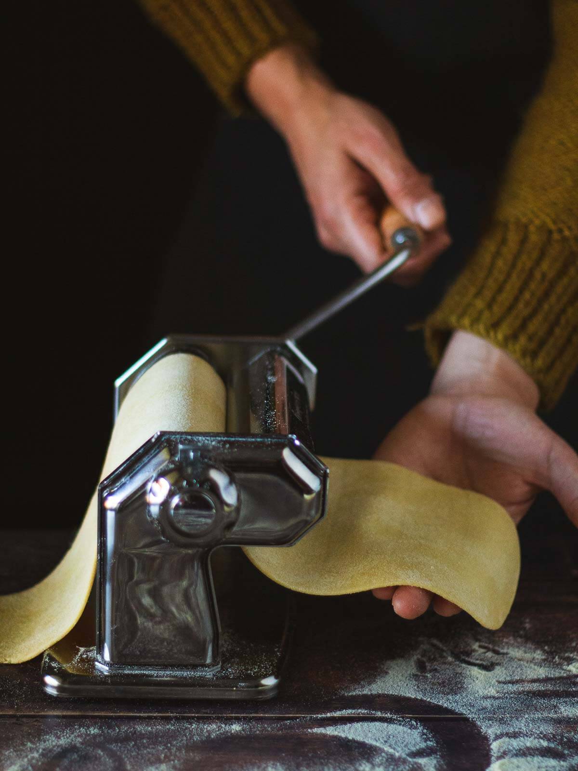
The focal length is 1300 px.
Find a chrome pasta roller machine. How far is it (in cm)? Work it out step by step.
Position in the image: (196, 514)
Endpoints: (126, 696), (388, 221)
Apparent size = √((388 − 126)² + (696 − 221)²) = 542 px
Physical size ≈ 23.0 cm
Depth = focal length × physical size ÷ apparent size = 1300 × 23.0 ÷ 542 = 55.2 cm
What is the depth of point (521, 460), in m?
0.692
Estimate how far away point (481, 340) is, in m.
0.764
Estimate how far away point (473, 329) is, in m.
0.752
